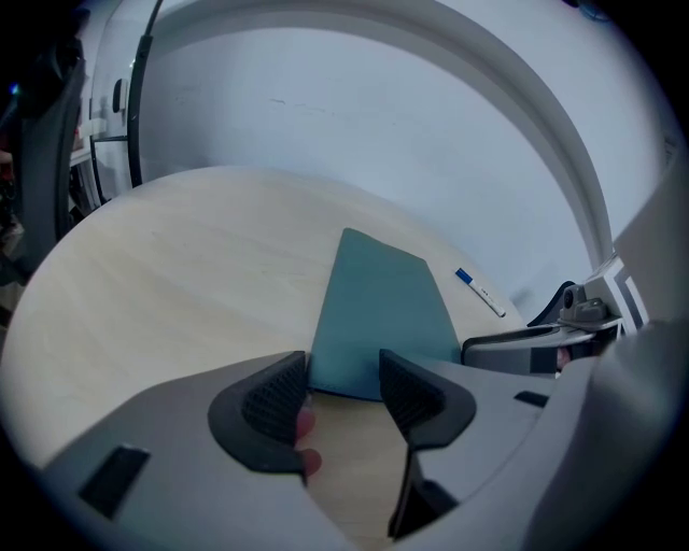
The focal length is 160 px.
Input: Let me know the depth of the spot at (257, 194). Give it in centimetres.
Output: It's 28.0 cm away.
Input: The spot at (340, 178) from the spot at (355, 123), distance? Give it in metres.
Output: Somewhere around 0.227 m.
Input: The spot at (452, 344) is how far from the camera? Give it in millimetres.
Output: Depth: 154 mm.
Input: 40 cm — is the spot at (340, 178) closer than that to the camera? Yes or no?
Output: No
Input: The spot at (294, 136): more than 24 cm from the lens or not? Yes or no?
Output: Yes
